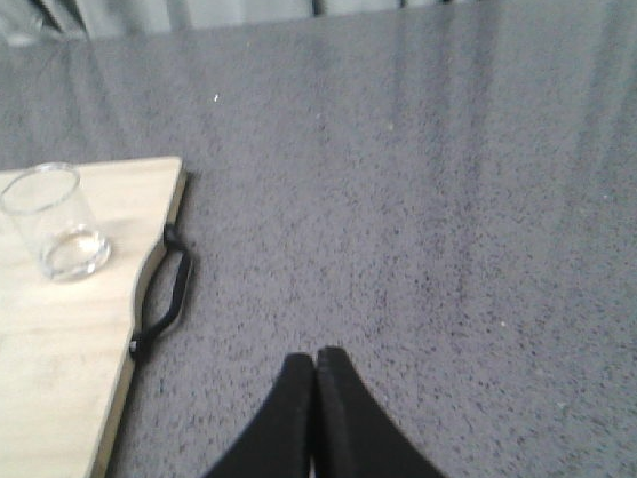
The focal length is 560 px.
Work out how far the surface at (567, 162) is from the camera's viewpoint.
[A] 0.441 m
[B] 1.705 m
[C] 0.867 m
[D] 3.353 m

[A]

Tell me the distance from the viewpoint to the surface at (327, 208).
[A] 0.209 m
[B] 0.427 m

[B]

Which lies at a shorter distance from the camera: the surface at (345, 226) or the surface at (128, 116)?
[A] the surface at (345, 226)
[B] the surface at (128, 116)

[A]

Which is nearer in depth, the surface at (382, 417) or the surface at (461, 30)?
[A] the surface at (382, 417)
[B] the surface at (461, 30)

[A]

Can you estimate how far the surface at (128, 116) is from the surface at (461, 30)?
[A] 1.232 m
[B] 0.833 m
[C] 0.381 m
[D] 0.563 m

[C]

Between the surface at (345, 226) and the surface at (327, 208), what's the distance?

0.027 m

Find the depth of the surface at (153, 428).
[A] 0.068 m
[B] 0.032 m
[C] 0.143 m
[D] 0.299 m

[D]

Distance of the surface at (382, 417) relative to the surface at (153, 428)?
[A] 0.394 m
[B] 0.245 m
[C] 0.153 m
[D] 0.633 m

[B]

